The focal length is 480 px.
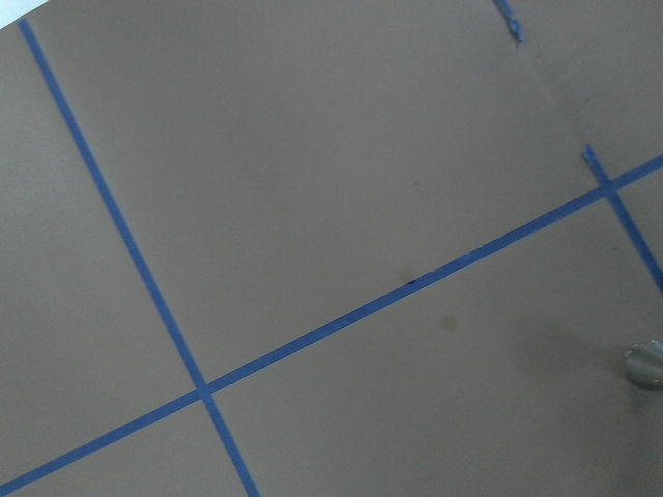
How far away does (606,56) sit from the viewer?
41.7 cm

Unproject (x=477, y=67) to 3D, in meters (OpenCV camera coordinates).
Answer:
(0.128, -0.162, 0.425)

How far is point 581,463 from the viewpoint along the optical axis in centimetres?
40.8

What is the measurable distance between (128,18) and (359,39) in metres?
0.219

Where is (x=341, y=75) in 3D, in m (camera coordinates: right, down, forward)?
(0.008, -0.159, 0.435)

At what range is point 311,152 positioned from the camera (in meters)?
0.435

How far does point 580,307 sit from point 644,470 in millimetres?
147

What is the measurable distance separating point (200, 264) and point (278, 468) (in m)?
0.196

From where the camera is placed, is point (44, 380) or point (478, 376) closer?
point (478, 376)

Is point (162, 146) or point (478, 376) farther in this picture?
point (162, 146)

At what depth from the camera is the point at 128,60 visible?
1.478 ft

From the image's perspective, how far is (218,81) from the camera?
1.455 ft

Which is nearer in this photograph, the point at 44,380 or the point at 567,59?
the point at 567,59

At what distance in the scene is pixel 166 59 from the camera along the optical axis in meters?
0.448

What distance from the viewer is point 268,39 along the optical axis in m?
0.441

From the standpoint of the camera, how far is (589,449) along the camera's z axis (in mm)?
408

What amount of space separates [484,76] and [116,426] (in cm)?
45.9

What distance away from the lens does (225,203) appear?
440mm

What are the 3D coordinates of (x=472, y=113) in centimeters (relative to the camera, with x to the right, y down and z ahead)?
(12.4, -12.2, 42.5)

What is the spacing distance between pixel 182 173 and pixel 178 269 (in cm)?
8.9

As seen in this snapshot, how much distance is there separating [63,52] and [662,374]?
61.0 centimetres
